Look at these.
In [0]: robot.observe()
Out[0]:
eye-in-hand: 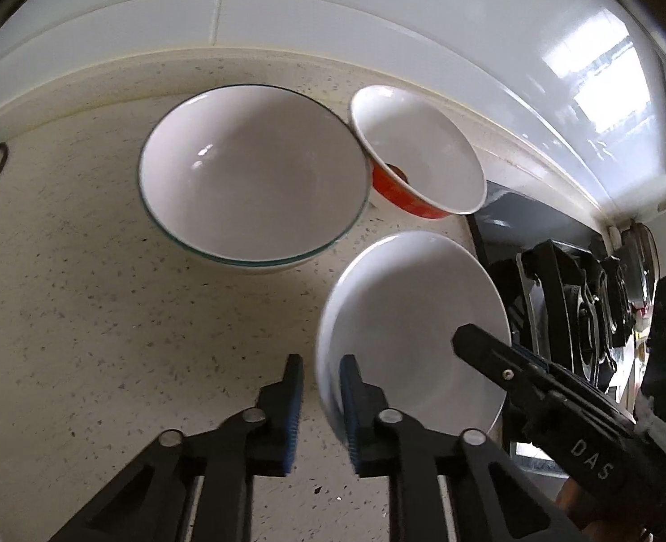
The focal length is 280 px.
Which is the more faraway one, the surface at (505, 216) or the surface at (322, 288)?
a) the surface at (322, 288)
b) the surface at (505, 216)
b) the surface at (505, 216)

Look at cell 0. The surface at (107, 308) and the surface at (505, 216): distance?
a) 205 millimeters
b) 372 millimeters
b) 372 millimeters

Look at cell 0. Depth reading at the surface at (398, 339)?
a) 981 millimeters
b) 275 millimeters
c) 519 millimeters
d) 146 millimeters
d) 146 millimeters

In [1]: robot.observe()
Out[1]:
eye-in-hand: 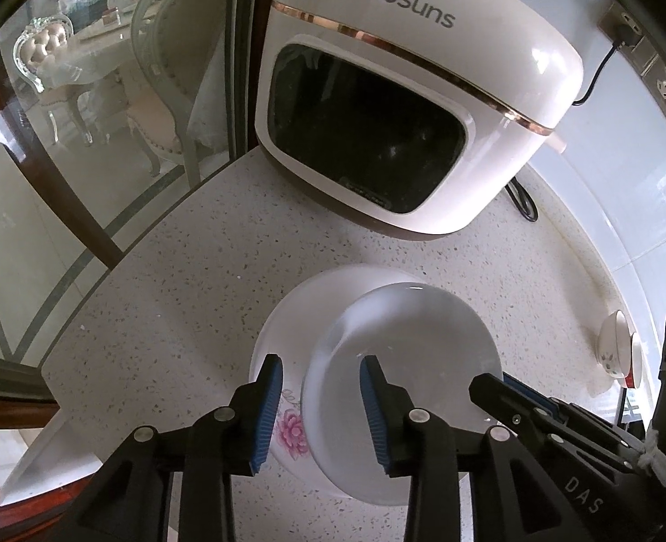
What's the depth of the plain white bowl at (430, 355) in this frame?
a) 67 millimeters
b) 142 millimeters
b) 142 millimeters

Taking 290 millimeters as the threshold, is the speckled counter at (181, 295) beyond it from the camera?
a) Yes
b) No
b) No

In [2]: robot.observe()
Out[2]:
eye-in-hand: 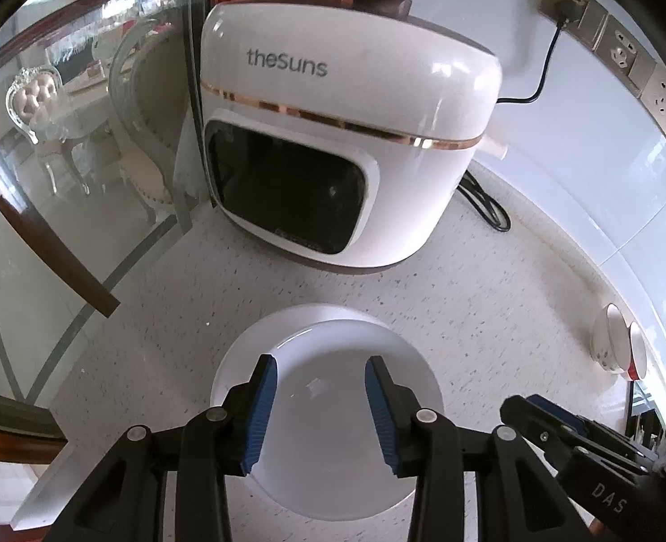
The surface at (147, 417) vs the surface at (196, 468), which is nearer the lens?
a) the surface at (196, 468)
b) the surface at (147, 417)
a) the surface at (196, 468)

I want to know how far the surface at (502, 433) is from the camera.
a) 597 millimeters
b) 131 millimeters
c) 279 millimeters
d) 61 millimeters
d) 61 millimeters

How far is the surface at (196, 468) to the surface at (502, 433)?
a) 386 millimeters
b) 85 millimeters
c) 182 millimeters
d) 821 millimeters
b) 85 millimeters

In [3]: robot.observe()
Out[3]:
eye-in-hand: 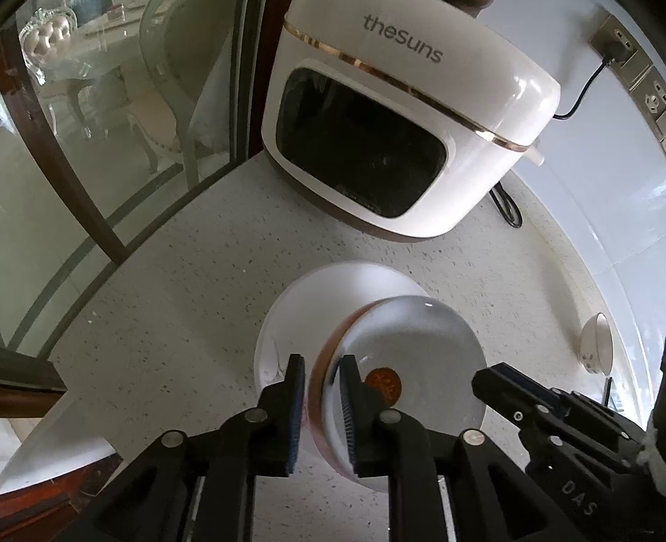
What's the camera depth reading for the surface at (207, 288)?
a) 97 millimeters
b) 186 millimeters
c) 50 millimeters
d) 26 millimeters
b) 186 millimeters

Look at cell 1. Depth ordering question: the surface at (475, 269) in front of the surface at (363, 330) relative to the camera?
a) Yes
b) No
b) No

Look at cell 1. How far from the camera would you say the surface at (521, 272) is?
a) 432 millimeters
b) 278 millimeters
b) 278 millimeters

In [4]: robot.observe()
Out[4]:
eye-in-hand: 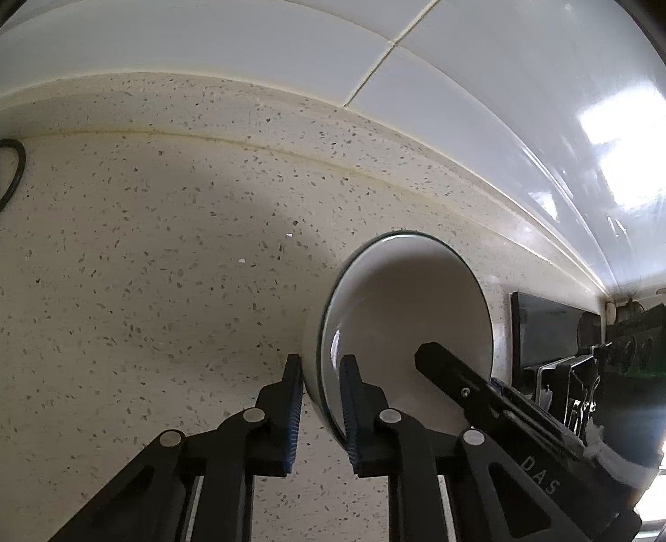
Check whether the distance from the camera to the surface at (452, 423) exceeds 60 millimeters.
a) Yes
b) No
a) Yes

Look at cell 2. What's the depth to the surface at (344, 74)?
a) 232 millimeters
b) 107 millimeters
b) 107 millimeters

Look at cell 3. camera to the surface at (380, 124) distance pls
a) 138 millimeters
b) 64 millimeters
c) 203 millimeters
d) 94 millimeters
a) 138 millimeters

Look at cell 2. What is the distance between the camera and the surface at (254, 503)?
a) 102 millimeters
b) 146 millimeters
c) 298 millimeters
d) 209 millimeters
b) 146 millimeters

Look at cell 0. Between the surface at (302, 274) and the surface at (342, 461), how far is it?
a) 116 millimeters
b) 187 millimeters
a) 116 millimeters

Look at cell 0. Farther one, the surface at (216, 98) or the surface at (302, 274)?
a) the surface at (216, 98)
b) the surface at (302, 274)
b) the surface at (302, 274)

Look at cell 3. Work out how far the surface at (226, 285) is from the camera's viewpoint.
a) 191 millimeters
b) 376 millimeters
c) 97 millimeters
a) 191 millimeters

